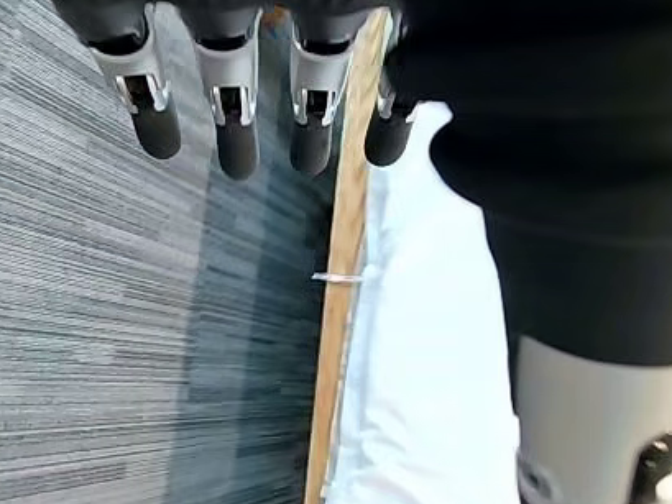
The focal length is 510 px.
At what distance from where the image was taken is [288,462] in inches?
44.91

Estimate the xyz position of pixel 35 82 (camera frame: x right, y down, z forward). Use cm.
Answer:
(-37.1, -20.8, 63.1)

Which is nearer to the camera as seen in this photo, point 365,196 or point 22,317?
point 22,317

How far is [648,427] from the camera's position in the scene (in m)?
0.08

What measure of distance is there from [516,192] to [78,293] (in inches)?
28.47

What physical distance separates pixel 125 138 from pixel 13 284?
26.4cm

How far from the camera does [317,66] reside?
14.5cm

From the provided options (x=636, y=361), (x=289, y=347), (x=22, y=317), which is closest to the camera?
(x=636, y=361)

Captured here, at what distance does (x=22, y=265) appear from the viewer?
61.8 centimetres

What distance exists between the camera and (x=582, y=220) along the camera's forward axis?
0.207 ft

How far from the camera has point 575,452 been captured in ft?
0.27

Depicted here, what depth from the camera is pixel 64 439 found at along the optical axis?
66.8cm

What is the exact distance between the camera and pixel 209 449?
91.1 centimetres

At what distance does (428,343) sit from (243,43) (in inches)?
23.34

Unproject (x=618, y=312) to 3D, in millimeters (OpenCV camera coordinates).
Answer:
(36, 8, 68)

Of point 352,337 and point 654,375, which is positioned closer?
point 654,375

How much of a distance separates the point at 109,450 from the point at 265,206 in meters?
0.54

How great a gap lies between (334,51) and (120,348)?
710 mm

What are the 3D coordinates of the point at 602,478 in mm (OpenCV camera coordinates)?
(43, 37, 83)

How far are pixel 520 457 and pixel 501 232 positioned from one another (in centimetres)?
4.7

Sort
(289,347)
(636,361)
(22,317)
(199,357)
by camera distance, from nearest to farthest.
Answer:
(636,361), (22,317), (199,357), (289,347)

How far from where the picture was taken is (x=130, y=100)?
13.9 cm

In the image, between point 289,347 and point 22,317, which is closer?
point 22,317
